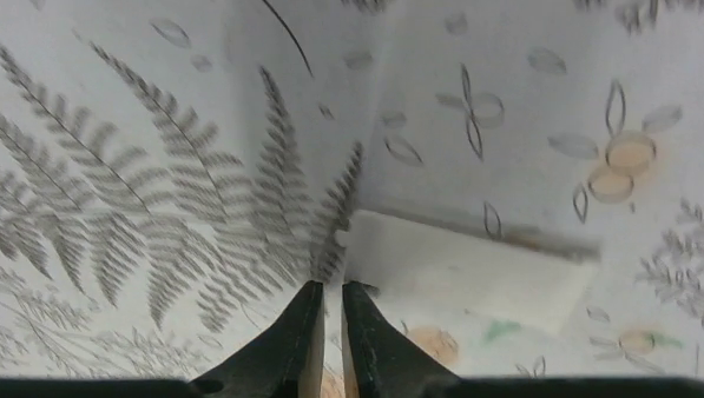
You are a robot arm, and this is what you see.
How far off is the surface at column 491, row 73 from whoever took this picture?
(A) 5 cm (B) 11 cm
B
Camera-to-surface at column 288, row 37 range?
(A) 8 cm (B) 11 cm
B
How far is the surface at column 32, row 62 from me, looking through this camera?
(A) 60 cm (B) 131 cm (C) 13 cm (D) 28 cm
C
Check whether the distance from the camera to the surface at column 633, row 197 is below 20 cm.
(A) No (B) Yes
B
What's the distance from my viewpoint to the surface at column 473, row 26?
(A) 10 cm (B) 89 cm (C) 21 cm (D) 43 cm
A
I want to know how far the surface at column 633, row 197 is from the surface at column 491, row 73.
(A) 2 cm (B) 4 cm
B
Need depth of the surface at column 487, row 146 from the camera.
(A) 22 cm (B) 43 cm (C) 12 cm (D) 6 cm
C
